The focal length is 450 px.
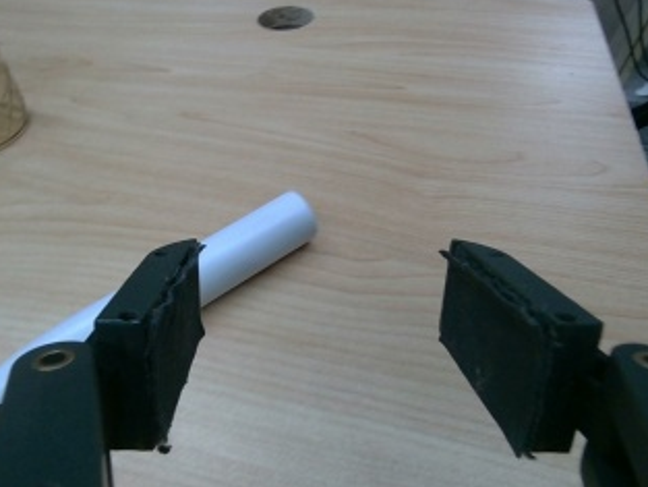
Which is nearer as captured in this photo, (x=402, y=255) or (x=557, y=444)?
(x=557, y=444)

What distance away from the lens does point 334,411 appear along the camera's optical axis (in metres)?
0.169

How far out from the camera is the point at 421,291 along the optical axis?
204mm

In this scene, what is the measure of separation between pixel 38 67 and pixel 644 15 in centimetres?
147.6

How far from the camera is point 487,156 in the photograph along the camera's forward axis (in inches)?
10.37

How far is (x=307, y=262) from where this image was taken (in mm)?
214

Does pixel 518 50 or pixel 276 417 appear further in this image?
pixel 518 50

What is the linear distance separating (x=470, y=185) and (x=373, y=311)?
3.83 inches

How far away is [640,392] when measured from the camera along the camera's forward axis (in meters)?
0.062

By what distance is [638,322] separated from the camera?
19.4cm

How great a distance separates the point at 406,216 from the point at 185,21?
29.6 cm

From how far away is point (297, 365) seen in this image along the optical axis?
7.09 inches

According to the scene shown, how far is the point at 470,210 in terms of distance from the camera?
0.775ft

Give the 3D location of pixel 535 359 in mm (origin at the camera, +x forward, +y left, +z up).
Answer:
(73, -33, -18)

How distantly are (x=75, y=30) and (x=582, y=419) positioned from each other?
0.469 metres

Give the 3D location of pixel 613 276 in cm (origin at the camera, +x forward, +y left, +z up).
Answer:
(20.9, -12.6, -1.5)

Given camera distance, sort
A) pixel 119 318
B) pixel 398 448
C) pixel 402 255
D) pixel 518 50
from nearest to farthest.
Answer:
pixel 119 318
pixel 398 448
pixel 402 255
pixel 518 50
